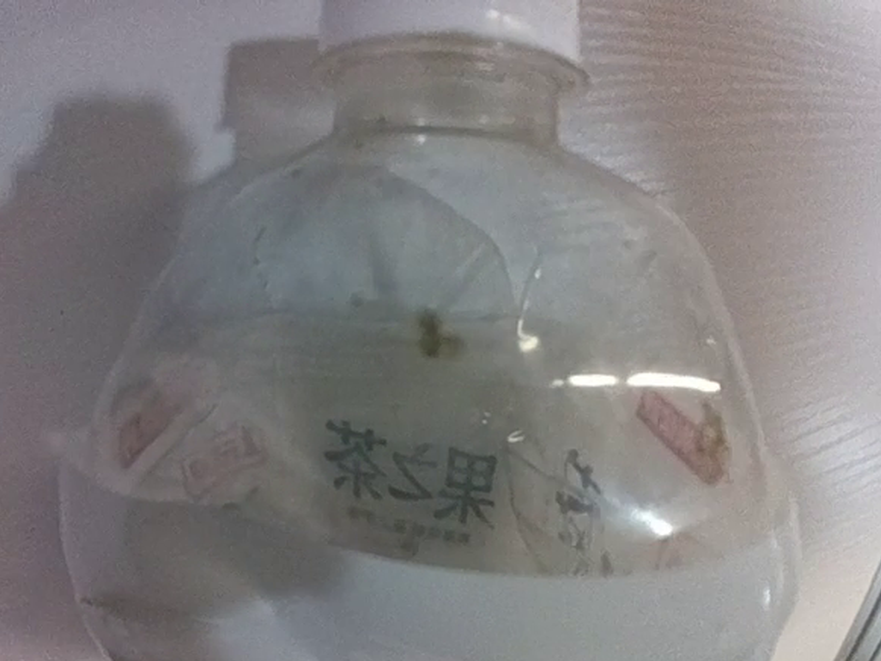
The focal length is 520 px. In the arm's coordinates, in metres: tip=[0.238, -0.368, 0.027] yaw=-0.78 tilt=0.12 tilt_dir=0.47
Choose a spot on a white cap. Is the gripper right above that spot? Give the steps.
White cap: at (539, 23)
Spot straight below the gripper: (400, 543)
Gap right in the picture ~ 0.027 m
Gap up in the picture ~ 0.114 m
Picture right, in the arm's axes = (cos(yaw), sin(yaw)) = (cos(-0.78), sin(-0.78)) = (0.711, -0.703)
Picture up, in the arm's axes = (-sin(yaw), cos(yaw)) = (0.703, 0.711)
Move = gap right * picture right + gap up * picture up = 0.027 * (0.711, -0.703) + 0.114 * (0.703, 0.711) = (0.099, 0.062) m
New position = tip + move = (0.238, -0.368) + (0.099, 0.062) = (0.337, -0.306) m
Length of the move = sqrt(0.099**2 + 0.062**2) = 0.117 m
Lined up (within 0.02 m)? 0.117 >= 0.02, so no
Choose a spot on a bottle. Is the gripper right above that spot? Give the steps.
Bottle: at (422, 461)
Spot straight below the gripper: (400, 543)
Gap right in the picture ~ 0.005 m
Gap up in the picture ~ 0.020 m
Picture right, in the arm's axes = (cos(yaw), sin(yaw)) = (cos(-0.78), sin(-0.78)) = (0.711, -0.703)
Picture up, in the arm's axes = (-sin(yaw), cos(yaw)) = (0.703, 0.711)
Move = gap right * picture right + gap up * picture up = 0.005 * (0.711, -0.703) + 0.020 * (0.703, 0.711) = (0.018, 0.011) m
New position = tip + move = (0.238, -0.368) + (0.018, 0.011) = (0.256, -0.357) m
Length of the move = sqrt(0.018**2 + 0.011**2) = 0.021 m
Lined up (within 0.02 m)? 0.021 >= 0.02, so no
